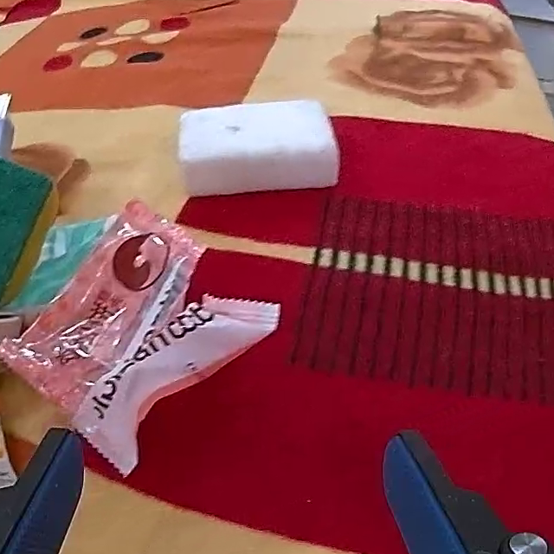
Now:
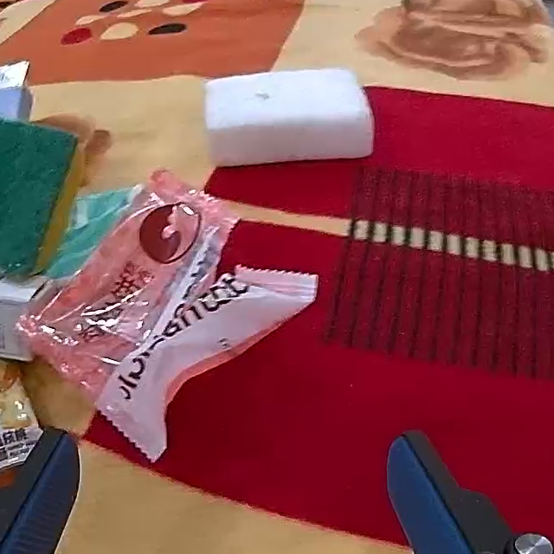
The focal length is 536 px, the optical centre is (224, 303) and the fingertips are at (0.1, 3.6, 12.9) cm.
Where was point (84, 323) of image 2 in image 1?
[61, 346]
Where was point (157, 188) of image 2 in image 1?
[131, 218]
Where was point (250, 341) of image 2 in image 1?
[217, 365]
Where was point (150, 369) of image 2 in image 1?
[121, 390]
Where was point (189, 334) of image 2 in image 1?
[158, 358]
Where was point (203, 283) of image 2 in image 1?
[172, 311]
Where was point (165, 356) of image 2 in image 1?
[136, 379]
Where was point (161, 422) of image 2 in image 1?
[132, 440]
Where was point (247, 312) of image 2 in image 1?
[213, 338]
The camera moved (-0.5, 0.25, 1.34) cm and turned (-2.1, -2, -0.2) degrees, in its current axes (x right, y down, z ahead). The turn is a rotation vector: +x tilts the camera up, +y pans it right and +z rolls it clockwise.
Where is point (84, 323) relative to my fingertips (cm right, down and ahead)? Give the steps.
In image 1: (61, 346)
Lens distortion: small
Corrected for the turn = (61, 346) rotated by (2.1, 2, 0.2) degrees = (81, 325)
Shift in x = 81 - 84 = -3 px, too small to triangulate
Depth by eye ≈ 20.1 cm
Right of the camera ≈ -5.4 cm
Down from the camera ≈ 0.8 cm
Offset = (right, down, depth) - fingertips = (-5.4, 0.8, 20.1) - (0.1, 3.6, 12.9) = (-5.5, -2.8, 7.2) cm
Is that point where the fingertips would close? no
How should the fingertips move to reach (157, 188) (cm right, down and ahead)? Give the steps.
In image 1: (131, 218)
Lens distortion: too large to triangulate
Depth by eye ≈ 21.7 cm
Right of the camera ≈ -2.8 cm
Down from the camera ≈ -4.8 cm
Offset = (right, down, depth) - fingertips = (-2.8, -4.8, 21.7) - (0.1, 3.6, 12.9) = (-2.9, -8.4, 8.8) cm
Is that point where the fingertips would close? no
